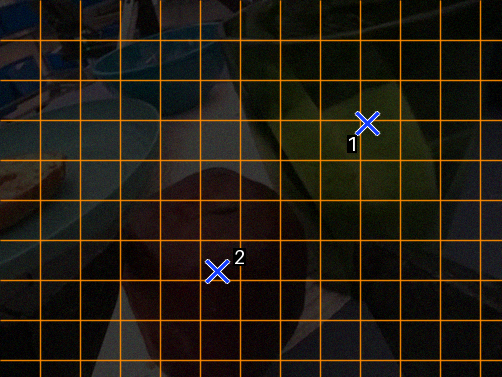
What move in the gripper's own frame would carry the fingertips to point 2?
Left 6 mm, down 1 mm, back 15 mm
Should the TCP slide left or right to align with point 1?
Right
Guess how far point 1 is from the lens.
100 mm
